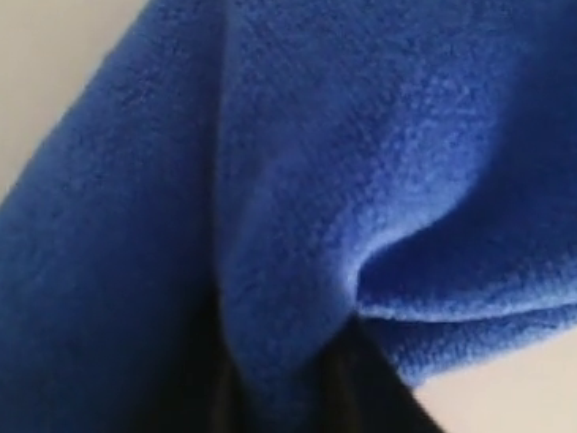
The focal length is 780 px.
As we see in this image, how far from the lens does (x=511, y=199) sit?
0.363ft

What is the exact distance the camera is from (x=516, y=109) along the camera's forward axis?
109mm

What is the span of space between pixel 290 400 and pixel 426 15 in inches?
2.12

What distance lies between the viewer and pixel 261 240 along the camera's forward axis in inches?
3.87

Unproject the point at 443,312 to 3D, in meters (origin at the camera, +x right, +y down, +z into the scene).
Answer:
(0.022, 0.013, 0.110)

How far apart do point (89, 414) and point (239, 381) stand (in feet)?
0.09

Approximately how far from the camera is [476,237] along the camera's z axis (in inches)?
4.36

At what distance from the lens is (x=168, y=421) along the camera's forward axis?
0.282ft

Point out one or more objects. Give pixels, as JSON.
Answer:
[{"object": "cloth", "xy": [411, 120]}]

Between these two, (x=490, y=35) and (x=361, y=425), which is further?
(x=490, y=35)

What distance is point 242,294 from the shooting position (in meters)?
0.10

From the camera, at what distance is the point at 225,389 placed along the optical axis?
0.308ft

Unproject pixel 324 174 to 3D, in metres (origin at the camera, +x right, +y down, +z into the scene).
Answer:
(0.005, -0.005, 0.099)

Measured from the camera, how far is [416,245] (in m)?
0.11

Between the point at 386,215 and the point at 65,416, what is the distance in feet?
0.17

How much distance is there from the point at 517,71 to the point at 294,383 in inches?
2.05

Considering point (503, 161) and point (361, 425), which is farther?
point (503, 161)
